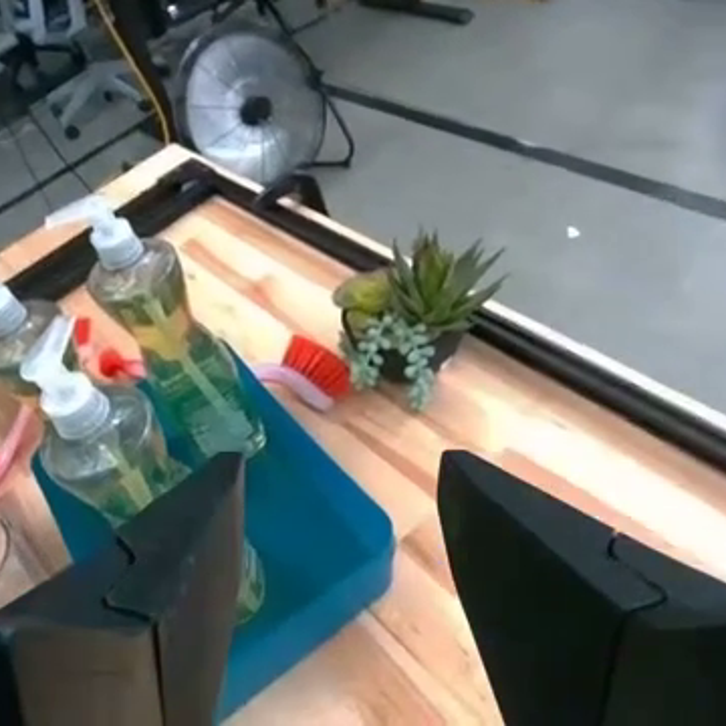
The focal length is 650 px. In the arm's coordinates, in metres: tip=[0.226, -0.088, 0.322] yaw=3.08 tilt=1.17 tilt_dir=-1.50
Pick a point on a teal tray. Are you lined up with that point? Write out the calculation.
Teal tray: pixel (319, 531)
Where the gripper would land, going straight down: below the picture
Offset right in the picture ≈ -0.090 m
Offset up in the picture ≈ 0.189 m
Picture right, in the arm's axes = (cos(yaw), sin(yaw)) = (cos(3.08), sin(3.08)) = (-0.998, 0.062)
Picture up, in the arm's axes = (-sin(yaw), cos(yaw)) = (-0.062, -0.998)
Move = offset right × picture right + offset up × picture up = -0.090 × (-0.998, 0.062) + 0.189 × (-0.062, -0.998) = (0.078, -0.194) m
Goal = tip + move = (0.226, -0.088) + (0.078, -0.194) = (0.304, -0.282) m
Distance to move = √(0.078² + (-0.194)²) = 0.209 m
Lined up (within 0.02 m)? 0.209 ≥ 0.02, so no
